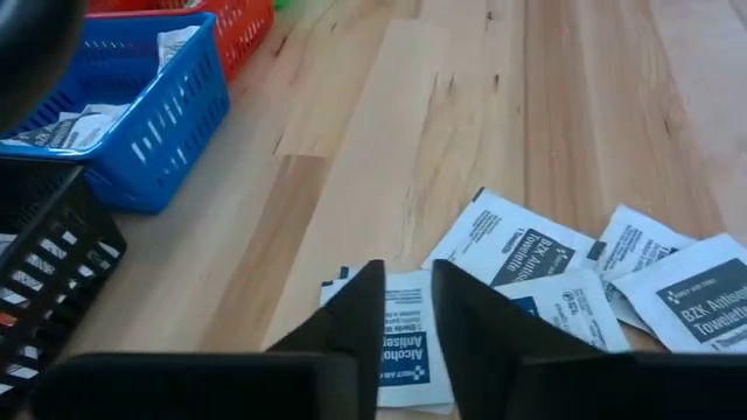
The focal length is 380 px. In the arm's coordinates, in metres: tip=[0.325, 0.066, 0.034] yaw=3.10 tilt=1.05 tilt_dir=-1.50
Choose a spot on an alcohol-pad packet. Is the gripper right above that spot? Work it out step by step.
Alcohol-pad packet: pixel (402, 343)
Spot straight below the gripper: (426, 336)
Offset right in the image ~ -0.010 m
Offset up in the image ~ -0.002 m
Image right, in the arm's axes = (cos(yaw), sin(yaw)) = (cos(3.10), sin(3.10)) = (-0.999, 0.042)
Image up, in the arm's axes = (-sin(yaw), cos(yaw)) = (-0.042, -0.999)
Move = offset right * image right + offset up * image up = -0.010 * (-0.999, 0.042) + (-0.002) * (-0.042, -0.999) = (0.010, 0.002) m
New position = tip + move = (0.325, 0.066) + (0.010, 0.002) = (0.335, 0.068) m
Distance to move = sqrt(0.010**2 + 0.002**2) = 0.010 m
Lined up (within 0.02 m)? 0.010 < 0.02, so yes
